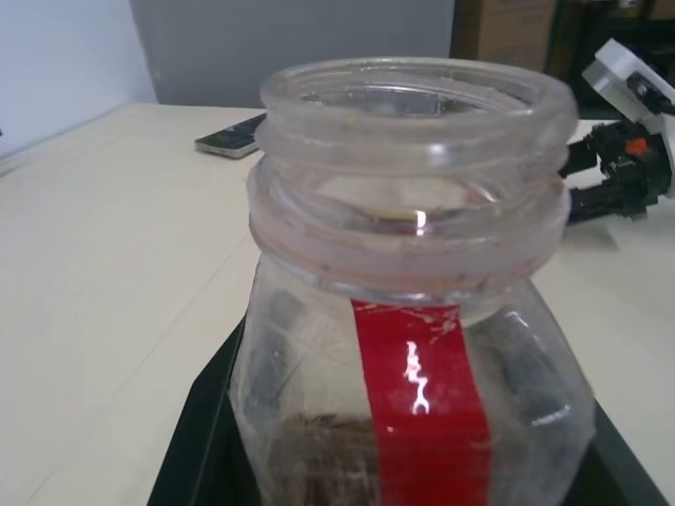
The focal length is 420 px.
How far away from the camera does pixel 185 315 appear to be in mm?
273

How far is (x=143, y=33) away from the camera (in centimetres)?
73.6

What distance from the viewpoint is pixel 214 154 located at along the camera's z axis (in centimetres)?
51.1

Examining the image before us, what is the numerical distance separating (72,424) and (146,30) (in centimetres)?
74.3

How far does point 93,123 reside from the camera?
665mm

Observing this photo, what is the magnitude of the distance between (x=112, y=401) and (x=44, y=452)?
35 millimetres

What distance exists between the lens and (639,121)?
26.3cm

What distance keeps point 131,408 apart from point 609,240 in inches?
12.97

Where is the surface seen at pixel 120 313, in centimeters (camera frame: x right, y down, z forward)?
(-14.6, 4.0, 27.8)

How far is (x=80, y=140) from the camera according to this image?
23.36 inches

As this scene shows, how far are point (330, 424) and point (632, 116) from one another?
29.2cm

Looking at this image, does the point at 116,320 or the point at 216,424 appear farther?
the point at 116,320

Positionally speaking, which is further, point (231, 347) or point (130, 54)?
point (130, 54)

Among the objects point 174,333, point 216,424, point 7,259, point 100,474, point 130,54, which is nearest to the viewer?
point 216,424

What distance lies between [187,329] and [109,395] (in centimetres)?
5.6

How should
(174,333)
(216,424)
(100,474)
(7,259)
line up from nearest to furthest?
(216,424), (100,474), (174,333), (7,259)

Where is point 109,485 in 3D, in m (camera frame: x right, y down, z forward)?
(-0.102, 0.103, 0.183)

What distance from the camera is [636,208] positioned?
0.27 m

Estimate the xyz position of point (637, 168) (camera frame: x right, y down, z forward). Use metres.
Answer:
(0.186, -0.054, 0.259)

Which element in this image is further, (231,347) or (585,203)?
(585,203)

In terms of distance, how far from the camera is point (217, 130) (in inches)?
23.18

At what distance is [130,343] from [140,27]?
69.7 centimetres

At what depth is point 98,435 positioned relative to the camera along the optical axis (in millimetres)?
203
